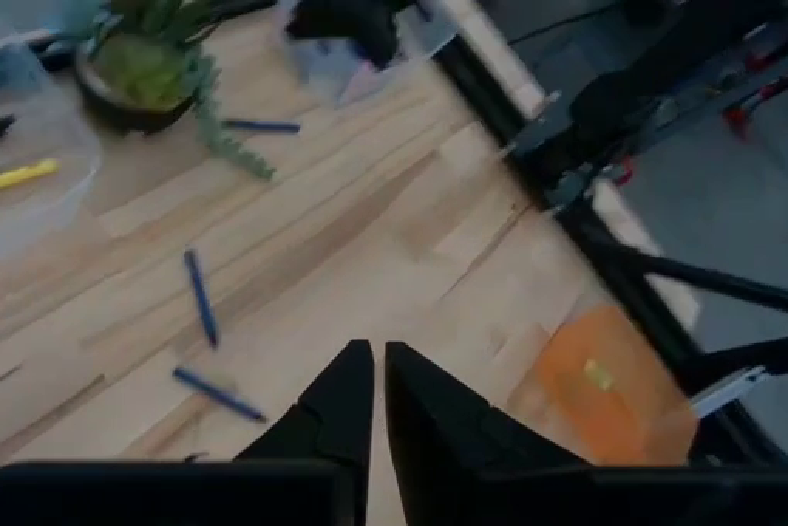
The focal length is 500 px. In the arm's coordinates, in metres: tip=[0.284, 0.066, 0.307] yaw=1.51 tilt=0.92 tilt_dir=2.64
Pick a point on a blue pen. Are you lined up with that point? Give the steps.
Blue pen: at (190, 260)
Spot straight below the gripper: (134, 475)
Error right in the image ≈ 0.014 m
Error up in the image ≈ 0.175 m
Image right, in the arm's axes = (cos(yaw), sin(yaw)) = (cos(1.51), sin(1.51)) = (0.061, 0.998)
Image up, in the arm's axes = (-sin(yaw), cos(yaw)) = (-0.998, 0.061)
Move = error right * image right + error up * image up = 0.014 * (0.061, 0.998) + 0.175 * (-0.998, 0.061) = (-0.174, 0.025) m
New position = tip + move = (0.284, 0.066) + (-0.174, 0.025) = (0.110, 0.091) m
Length of the move = sqrt((-0.174)^2 + 0.025^2) = 0.176 m
Lined up (within 0.02 m)? 0.176 >= 0.02, so no
